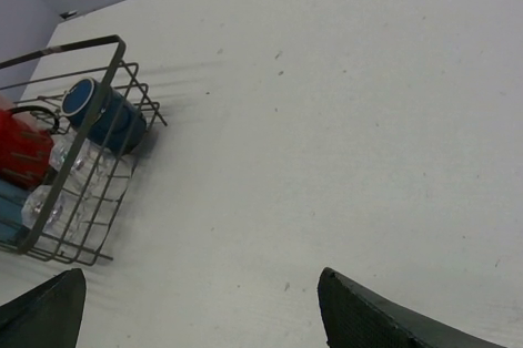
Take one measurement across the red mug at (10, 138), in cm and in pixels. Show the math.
Actual span ≈ 9.8 cm
Endpoints: (1, 177), (18, 107)
Span in pixels = √((18 - 1)² + (177 - 107)²) = 72 px
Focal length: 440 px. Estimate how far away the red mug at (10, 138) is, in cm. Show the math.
Depth = focal length × actual span / span in pixels = 440 × 9.8 / 72 = 59.9 cm
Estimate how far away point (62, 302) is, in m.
0.125
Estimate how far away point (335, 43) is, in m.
0.428
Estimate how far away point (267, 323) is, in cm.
34.8
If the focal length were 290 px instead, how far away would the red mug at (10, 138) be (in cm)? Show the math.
Depth = focal length × actual span / span in pixels = 290 × 9.8 / 72 = 39.5 cm
